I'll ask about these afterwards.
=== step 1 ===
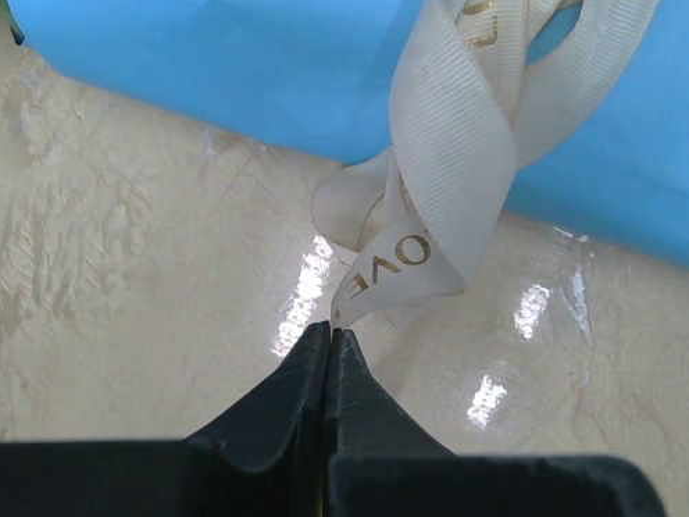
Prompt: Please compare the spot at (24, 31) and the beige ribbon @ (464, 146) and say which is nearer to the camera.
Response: Closer: the beige ribbon @ (464, 146)

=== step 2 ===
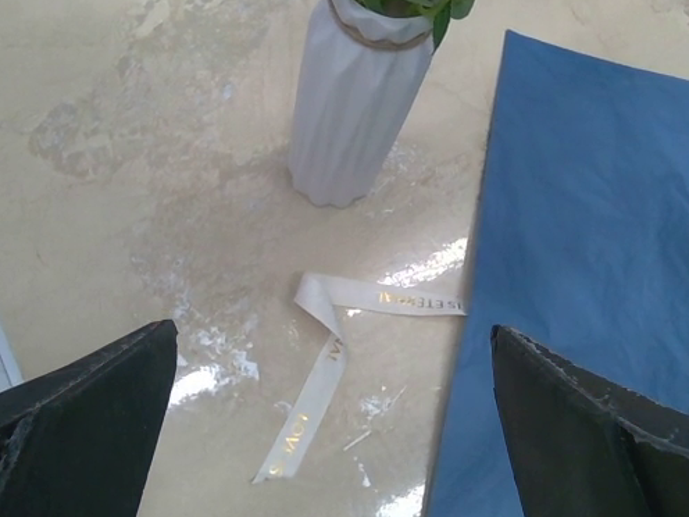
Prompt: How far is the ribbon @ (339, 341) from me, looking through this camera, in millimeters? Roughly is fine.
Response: The ribbon @ (339, 341) sits about 463 mm away.

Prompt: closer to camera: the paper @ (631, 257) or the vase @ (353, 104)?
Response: The vase is closer.

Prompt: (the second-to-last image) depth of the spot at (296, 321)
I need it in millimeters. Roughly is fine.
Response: 217 mm.

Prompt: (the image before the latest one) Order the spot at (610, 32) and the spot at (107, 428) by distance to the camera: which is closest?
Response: Looks like the spot at (610, 32).

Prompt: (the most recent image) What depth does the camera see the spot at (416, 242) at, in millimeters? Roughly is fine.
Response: Around 500 mm.

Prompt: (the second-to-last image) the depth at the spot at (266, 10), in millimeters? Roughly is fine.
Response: That's 144 mm.

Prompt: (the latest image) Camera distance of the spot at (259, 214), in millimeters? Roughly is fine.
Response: The camera is 484 mm from the spot at (259, 214).

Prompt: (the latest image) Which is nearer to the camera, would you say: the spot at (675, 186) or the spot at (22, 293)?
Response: Going with the spot at (22, 293).

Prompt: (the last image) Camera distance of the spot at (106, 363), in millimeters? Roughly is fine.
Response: It's 112 mm away.

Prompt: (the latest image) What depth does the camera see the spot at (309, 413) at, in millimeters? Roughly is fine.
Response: Estimated at 443 mm.

